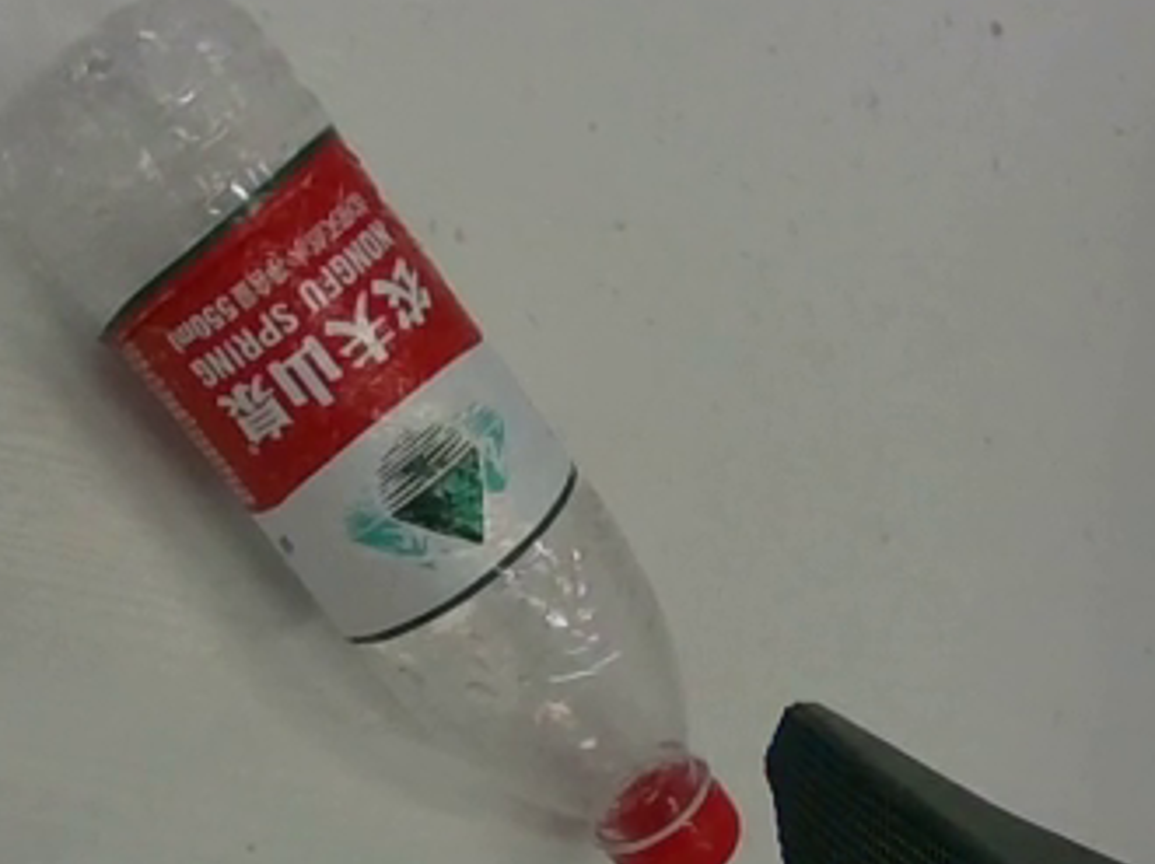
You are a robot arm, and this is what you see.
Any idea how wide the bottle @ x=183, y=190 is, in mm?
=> approximately 60 mm
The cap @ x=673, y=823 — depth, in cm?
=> approximately 31.8 cm
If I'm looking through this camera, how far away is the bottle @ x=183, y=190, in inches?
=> approximately 9.8 in
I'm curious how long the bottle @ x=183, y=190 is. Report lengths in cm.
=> approximately 22.6 cm
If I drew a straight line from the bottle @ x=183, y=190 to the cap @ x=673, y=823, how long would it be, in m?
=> approximately 0.178 m
